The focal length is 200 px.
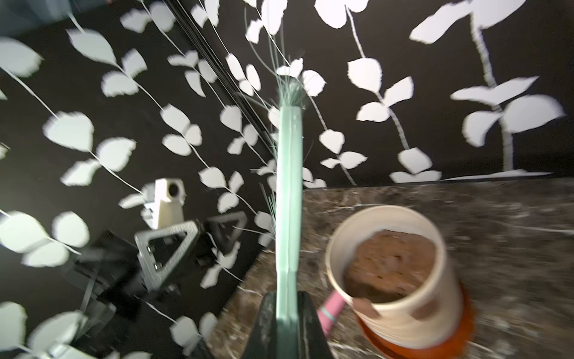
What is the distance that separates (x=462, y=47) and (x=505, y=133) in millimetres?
214

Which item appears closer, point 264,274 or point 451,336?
point 451,336

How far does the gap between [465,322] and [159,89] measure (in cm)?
95.9

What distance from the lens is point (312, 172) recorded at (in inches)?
37.27

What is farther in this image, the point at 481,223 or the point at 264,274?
the point at 264,274

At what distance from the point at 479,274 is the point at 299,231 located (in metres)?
0.51

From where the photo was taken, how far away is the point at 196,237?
0.733 ft

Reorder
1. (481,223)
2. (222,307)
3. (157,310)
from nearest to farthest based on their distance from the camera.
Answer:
(481,223), (157,310), (222,307)

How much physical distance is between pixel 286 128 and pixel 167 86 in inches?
31.35

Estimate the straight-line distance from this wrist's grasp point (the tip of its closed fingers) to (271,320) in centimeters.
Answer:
2.4

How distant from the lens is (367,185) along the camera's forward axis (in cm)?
75.8

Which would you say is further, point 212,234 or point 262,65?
point 262,65

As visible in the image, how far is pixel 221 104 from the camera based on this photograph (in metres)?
0.82

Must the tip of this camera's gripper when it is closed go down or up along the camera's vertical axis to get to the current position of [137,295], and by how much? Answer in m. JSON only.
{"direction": "down", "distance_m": 0.099}

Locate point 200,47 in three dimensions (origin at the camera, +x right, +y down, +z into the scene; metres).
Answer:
(-0.316, -0.482, 0.754)

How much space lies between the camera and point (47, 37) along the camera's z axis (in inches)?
20.73

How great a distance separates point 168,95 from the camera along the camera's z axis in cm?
69.6

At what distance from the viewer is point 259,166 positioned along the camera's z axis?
92.1cm

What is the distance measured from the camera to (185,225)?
224mm

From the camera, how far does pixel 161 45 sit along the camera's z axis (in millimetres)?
691

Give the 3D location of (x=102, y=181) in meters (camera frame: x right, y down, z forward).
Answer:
(-0.526, -0.009, 0.578)

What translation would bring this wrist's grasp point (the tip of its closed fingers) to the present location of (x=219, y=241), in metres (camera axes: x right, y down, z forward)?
(-0.106, 0.036, 0.232)

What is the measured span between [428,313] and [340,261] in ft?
0.59

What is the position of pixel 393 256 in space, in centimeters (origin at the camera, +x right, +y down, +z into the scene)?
(21.5, 13.3, 39.7)

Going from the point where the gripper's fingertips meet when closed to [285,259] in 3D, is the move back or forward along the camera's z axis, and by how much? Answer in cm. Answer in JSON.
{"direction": "back", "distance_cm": 1.9}

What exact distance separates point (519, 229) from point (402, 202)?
23.9cm

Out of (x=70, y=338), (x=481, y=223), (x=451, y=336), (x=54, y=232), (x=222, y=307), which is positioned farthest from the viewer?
(x=222, y=307)
